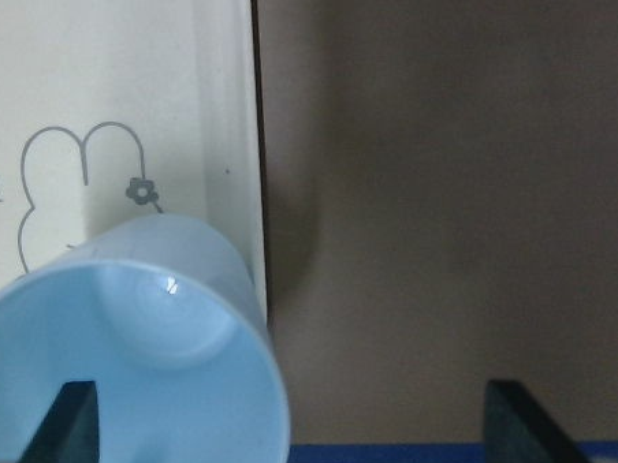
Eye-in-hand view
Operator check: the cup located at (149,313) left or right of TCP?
left
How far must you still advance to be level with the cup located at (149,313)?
about 6.0 cm
